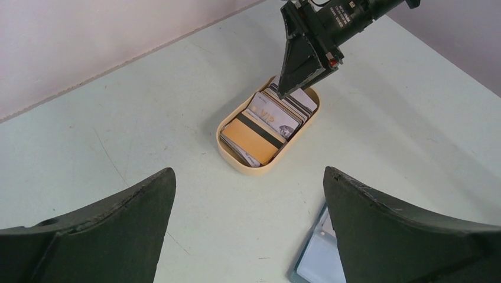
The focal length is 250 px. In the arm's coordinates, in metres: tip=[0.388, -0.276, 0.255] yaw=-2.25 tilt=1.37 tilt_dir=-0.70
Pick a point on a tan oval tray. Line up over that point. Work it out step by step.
Tan oval tray: pixel (251, 171)
Where the gripper would land: (240, 233)
Offset right in the image: about 0.014 m
Offset up in the image: about 0.083 m
Image right, in the arm's axes = (cos(yaw), sin(yaw)) = (cos(-2.25), sin(-2.25)) = (-0.628, -0.778)
Image up, in the arm's axes = (-sin(yaw), cos(yaw)) = (0.778, -0.628)
Move = offset right * image right + offset up * image up = 0.014 * (-0.628, -0.778) + 0.083 * (0.778, -0.628) = (0.056, -0.063) m
New position = tip + move = (0.388, -0.276) + (0.056, -0.063) = (0.444, -0.339) m
Length of the move = sqrt(0.056^2 + (-0.063)^2) = 0.084 m
Lined up already (within 0.02 m)? 0.084 >= 0.02, so no
